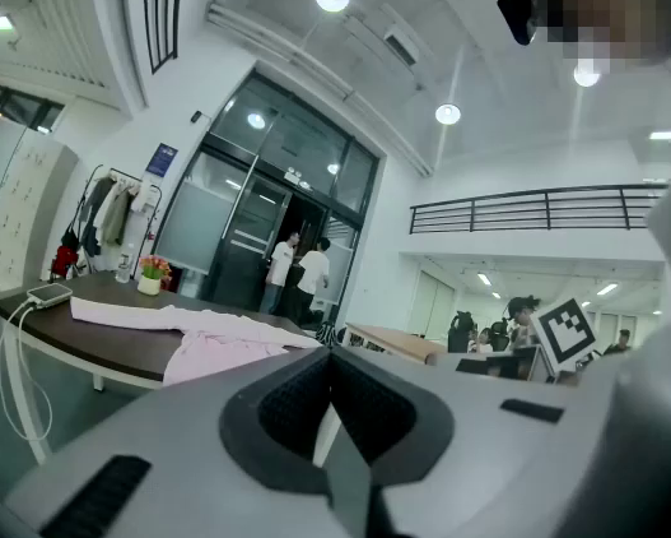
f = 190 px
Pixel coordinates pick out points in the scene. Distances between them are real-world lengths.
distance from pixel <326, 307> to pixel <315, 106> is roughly 4.3 metres
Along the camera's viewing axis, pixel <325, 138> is 3.6 metres out.
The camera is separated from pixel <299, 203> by 3.5 metres.
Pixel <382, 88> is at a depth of 3.0 metres.
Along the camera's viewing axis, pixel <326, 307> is 4.1 metres out.
